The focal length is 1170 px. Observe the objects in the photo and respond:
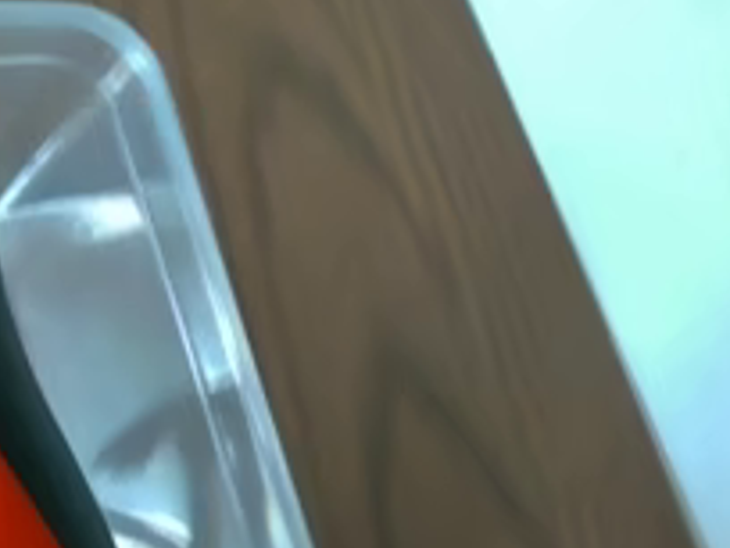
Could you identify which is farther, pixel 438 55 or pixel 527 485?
pixel 438 55

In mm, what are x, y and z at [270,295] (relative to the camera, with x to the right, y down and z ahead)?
(-31, 7, 378)

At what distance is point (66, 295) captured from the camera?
0.329m

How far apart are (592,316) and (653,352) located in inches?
0.95

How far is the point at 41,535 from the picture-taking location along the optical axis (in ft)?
0.248

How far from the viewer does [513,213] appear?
449mm

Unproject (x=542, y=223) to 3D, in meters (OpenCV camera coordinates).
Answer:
(0.062, -0.018, 0.456)

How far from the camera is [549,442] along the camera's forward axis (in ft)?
1.384

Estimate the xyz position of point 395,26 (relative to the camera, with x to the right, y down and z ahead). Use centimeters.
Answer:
(0.9, -9.0, 44.8)

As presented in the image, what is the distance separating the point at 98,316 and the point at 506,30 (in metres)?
0.210

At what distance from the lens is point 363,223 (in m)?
0.408

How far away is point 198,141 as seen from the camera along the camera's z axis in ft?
1.249

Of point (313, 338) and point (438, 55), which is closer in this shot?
point (313, 338)

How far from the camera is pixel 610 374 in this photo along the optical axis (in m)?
0.450

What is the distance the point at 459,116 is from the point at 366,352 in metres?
0.108

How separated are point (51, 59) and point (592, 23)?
24.3 cm

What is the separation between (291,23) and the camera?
0.421 m

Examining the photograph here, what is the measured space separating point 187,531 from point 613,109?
0.710ft

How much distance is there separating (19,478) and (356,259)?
1.072 ft

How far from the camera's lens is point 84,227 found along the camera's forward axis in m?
0.337
